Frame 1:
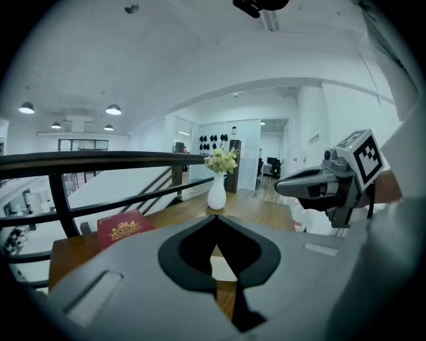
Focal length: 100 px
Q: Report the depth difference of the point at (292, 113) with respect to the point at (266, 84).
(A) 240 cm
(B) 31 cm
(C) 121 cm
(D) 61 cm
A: (C)
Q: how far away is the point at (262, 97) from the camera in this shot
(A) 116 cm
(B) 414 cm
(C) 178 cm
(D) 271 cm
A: (D)
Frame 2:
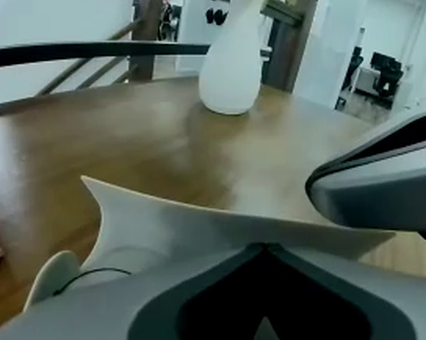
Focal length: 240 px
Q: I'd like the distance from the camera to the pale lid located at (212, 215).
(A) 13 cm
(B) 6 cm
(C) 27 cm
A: (A)
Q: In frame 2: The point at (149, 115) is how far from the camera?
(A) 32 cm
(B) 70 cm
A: (A)
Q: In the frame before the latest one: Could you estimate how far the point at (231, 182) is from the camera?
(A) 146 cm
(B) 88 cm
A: (A)
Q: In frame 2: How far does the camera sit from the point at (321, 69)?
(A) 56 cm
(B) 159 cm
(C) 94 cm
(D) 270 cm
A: (D)
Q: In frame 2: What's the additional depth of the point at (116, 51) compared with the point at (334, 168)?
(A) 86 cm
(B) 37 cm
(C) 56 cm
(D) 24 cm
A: (B)
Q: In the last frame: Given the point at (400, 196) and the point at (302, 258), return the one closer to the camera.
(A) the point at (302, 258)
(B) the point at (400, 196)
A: (B)
